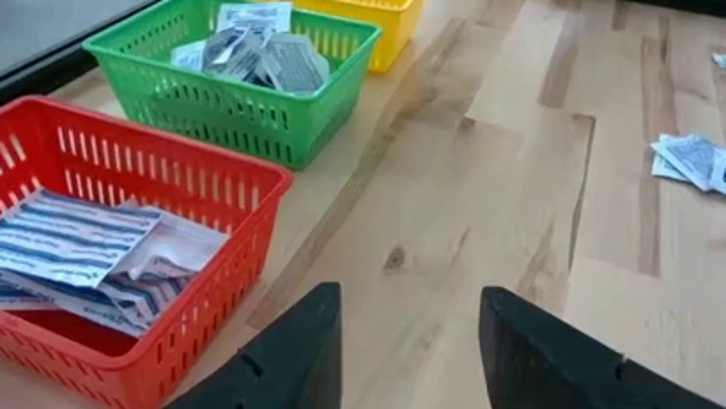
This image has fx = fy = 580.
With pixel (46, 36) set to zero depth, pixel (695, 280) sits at -212.3 cm.
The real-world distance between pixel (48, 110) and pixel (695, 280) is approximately 33.6 cm.
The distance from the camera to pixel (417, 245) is 30.2 cm.
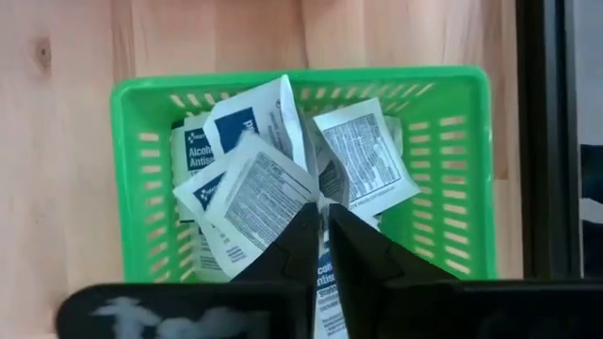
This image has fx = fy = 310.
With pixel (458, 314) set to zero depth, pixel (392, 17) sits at 14.5 cm.
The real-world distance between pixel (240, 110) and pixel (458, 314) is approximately 10.5 cm.
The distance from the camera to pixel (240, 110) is 12.3 cm.
